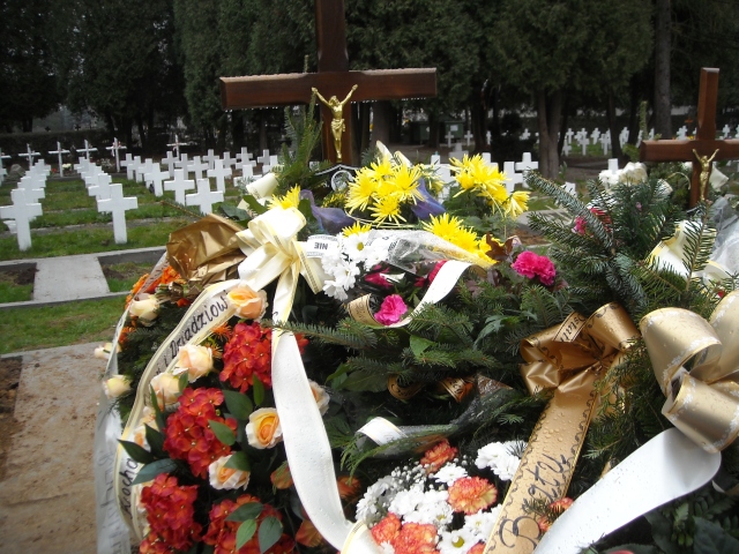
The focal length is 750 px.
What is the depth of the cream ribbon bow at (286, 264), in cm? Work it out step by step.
Edges: (254, 218), (316, 292)
Actual size ≈ 18.9 cm
Apparent size = sqrt((316 - 254)^2 + (292 - 218)^2) = 97 px
Distance = focal length * actual size / apparent size = 750 * 18.9 / 97 = 146.1 cm
